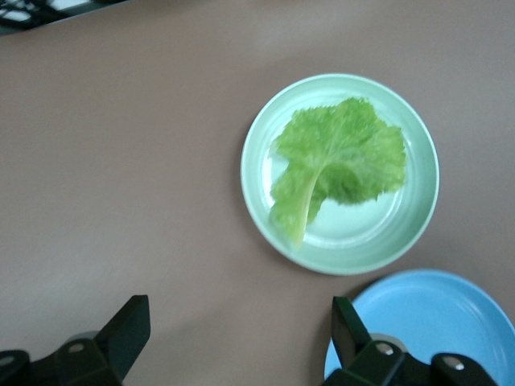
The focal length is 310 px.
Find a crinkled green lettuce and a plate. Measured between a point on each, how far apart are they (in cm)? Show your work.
Crinkled green lettuce: pixel (346, 156), depth ~ 30.8 cm
Plate: pixel (351, 239), depth ~ 31.6 cm
Difference across the image ~ 8.3 cm
Depth difference = 31.6 - 30.8 = 0.8 cm
Distance = sqrt(difference across the image**2 + depth difference**2) = sqrt(8.3**2 + 0.8**2) = 8.3 cm
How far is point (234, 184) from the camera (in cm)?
32.4
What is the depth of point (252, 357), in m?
0.306
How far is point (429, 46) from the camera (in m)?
0.356
